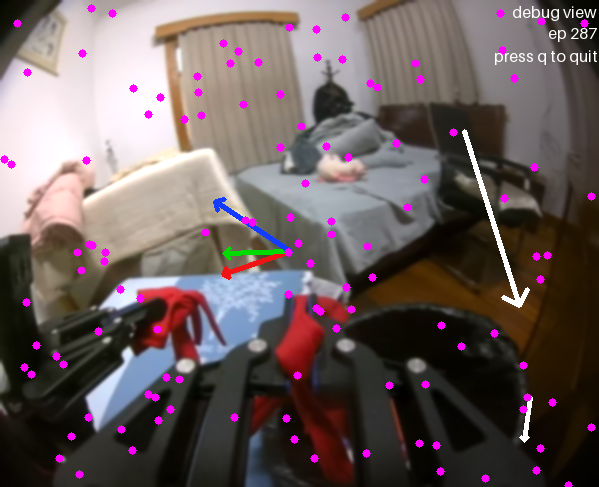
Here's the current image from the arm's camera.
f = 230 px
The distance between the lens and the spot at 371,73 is two hundred thirty-eight centimetres.
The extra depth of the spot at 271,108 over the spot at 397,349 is two hundred eleven centimetres.
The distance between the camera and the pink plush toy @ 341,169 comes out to one hundred twenty-one centimetres.
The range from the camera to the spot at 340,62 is two hundred fifty centimetres.
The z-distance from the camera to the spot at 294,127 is two hundred sixty-seven centimetres.
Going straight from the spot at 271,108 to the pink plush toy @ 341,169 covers one hundred eighty-six centimetres.
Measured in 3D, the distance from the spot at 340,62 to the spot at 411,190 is two hundred seventy-eight centimetres.
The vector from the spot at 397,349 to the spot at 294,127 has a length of two hundred eighty-nine centimetres.
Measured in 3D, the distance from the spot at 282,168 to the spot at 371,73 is two hundred fifteen centimetres.
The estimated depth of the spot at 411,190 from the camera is one hundred four centimetres.
